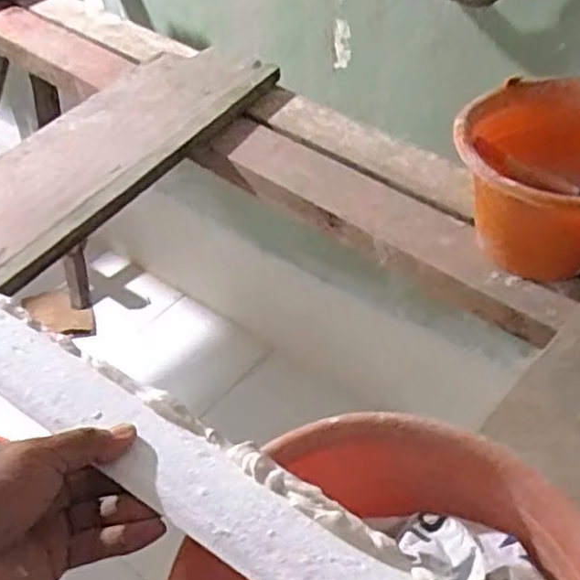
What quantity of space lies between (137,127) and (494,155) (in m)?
0.54

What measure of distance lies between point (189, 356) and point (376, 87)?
1244 millimetres

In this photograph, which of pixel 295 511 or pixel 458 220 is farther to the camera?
pixel 458 220

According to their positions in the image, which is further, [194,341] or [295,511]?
[194,341]

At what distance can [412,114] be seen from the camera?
1522 mm

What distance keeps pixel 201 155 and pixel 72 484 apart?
0.78 m

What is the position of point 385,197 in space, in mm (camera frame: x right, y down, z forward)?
(136, -132, 1050)

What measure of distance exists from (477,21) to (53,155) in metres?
0.72

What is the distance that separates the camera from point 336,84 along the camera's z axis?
157.7cm

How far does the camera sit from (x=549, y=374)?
2.592 feet

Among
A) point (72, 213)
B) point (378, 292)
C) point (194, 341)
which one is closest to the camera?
point (72, 213)

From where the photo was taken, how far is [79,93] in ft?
4.45

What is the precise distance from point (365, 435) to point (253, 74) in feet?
2.76

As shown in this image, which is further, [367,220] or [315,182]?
[315,182]

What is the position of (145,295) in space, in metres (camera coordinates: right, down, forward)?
(-0.512, 0.019, 2.574)

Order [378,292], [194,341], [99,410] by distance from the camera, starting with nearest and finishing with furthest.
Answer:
1. [99,410]
2. [378,292]
3. [194,341]

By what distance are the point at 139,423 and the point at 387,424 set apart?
17.0 centimetres

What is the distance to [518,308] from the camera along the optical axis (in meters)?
0.90

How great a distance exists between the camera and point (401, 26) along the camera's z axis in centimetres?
132.5

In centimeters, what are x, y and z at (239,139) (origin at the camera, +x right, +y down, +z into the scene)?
(-8.0, -23.5, 115.0)

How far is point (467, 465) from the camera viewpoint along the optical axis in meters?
0.50

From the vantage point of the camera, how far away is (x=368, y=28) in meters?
1.41

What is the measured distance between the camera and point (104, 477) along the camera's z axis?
0.43 metres
